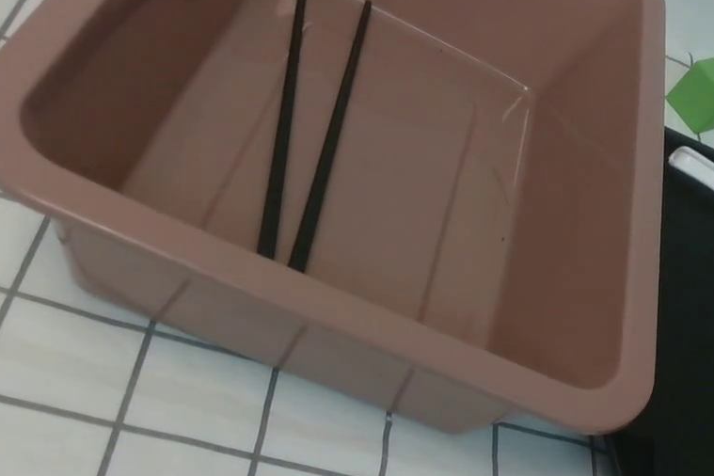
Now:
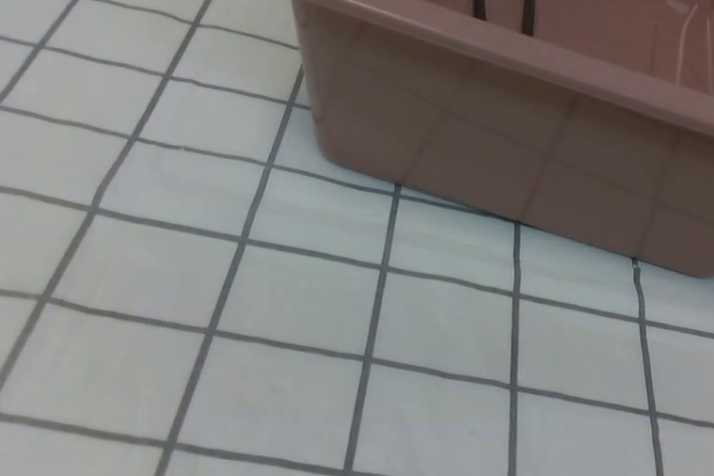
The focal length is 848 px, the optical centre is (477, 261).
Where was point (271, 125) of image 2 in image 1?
[23, 240]
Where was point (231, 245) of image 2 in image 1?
out of view
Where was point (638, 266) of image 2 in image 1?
[391, 419]
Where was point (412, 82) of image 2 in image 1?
[157, 266]
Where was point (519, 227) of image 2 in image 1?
[277, 372]
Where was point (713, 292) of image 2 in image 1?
[459, 448]
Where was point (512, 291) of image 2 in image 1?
[252, 452]
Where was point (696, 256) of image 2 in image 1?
[441, 424]
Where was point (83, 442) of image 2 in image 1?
out of view
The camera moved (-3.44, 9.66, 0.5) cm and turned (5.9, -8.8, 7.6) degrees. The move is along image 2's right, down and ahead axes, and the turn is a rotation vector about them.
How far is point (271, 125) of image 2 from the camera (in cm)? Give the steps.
Same point in image 1: (23, 240)
Lens distortion: small
With the camera's turn undone = (23, 240) rotated by (-5.9, 8.8, -7.6) degrees = (183, 374)
Disparity in y = 374 − 125 = 249 px
Pixels from centre = 374 − 261 = 113 px
Depth = (focal length × move down − pixels from centre × move ahead) ÷ disparity = (848 × 9.66 − 113 × 0.5) ÷ 249 = (8191.68 − 56.5) ÷ 249 = 8135.18 ÷ 249 = 32.7 cm
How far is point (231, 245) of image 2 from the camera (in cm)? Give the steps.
Same point in image 1: out of view, so can't triangulate
Depth ≈ 28.2 cm
